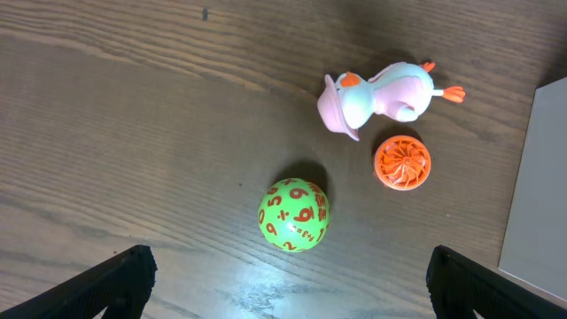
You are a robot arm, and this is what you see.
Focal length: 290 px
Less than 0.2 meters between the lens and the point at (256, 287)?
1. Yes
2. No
2. No
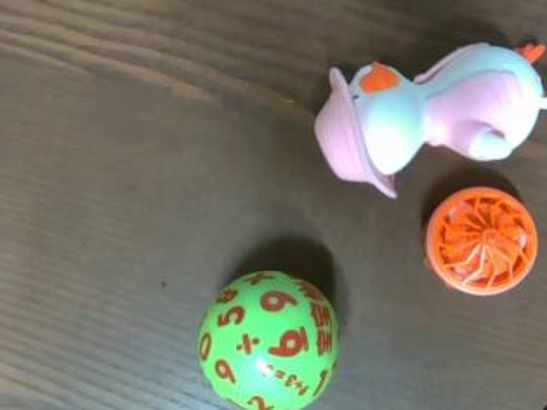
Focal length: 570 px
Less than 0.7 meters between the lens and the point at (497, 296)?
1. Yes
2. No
1. Yes
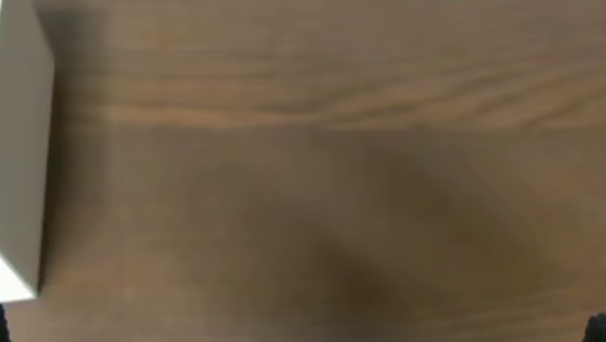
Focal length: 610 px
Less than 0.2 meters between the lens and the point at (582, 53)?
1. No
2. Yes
1. No
